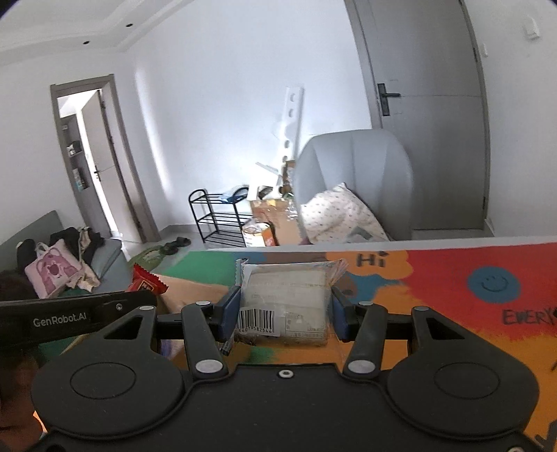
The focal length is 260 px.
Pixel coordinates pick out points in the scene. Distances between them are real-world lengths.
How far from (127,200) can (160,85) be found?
4.572 feet

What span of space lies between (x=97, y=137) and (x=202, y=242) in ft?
6.409

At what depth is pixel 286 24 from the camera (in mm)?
1516

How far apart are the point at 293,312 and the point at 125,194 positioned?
10.465ft

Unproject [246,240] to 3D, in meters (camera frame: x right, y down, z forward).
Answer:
(-0.302, 0.090, 1.946)

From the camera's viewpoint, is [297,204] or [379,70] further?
[379,70]

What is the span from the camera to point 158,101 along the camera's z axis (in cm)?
221.0

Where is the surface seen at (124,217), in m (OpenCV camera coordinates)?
(-2.048, -0.148, 2.839)

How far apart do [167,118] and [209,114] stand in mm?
560

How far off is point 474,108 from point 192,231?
2897 millimetres

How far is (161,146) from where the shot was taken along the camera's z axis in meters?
2.466

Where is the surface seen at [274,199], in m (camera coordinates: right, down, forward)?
(-0.090, -0.216, 1.904)

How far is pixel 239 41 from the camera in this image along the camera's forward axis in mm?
1691

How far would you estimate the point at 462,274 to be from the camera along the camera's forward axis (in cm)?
34.3

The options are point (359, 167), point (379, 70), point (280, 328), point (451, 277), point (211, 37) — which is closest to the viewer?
point (280, 328)

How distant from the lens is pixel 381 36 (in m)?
1.341

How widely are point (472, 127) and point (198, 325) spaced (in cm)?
201.5

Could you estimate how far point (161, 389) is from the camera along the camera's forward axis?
0.044 meters

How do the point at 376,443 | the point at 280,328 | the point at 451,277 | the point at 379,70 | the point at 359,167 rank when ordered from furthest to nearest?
1. the point at 379,70
2. the point at 359,167
3. the point at 451,277
4. the point at 280,328
5. the point at 376,443

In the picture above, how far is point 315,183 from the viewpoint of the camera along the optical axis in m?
1.031

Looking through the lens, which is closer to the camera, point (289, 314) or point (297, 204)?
point (289, 314)

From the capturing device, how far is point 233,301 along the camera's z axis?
4.69 inches
